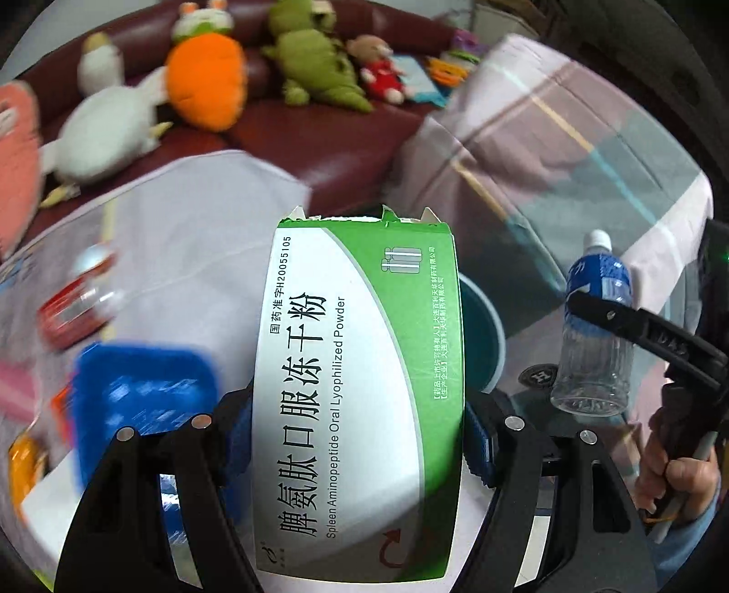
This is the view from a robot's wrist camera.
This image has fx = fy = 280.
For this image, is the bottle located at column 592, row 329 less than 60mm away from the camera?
No
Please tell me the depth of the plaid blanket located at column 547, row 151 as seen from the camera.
319mm
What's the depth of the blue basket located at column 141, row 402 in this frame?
176mm
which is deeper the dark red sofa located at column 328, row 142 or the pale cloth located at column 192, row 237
The dark red sofa
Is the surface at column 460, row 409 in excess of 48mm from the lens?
Yes
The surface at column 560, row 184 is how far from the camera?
320mm
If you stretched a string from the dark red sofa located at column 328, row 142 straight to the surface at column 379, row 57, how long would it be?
572mm
